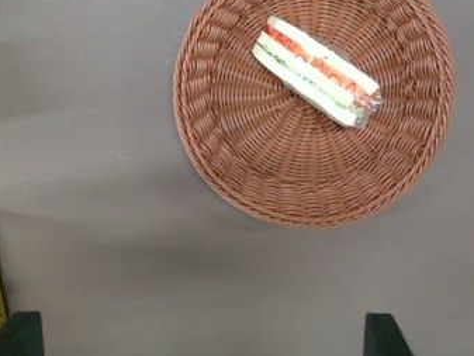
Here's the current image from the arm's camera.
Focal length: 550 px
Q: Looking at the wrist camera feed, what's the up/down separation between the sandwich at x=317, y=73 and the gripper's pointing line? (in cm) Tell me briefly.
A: Just 6.1 centimetres up.
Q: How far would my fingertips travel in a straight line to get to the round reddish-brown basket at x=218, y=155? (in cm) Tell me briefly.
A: 44.5 centimetres, roughly.
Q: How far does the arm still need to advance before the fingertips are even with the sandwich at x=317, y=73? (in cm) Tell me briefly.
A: Looks like 37.6 centimetres.
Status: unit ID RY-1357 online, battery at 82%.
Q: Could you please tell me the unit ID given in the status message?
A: The unit ID is RY-1357.
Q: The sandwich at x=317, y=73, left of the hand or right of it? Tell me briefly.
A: Right, as far as I can tell.
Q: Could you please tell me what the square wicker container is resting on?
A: It's round, on a grey surface.
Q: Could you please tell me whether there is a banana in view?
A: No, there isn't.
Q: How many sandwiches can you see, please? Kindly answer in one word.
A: One
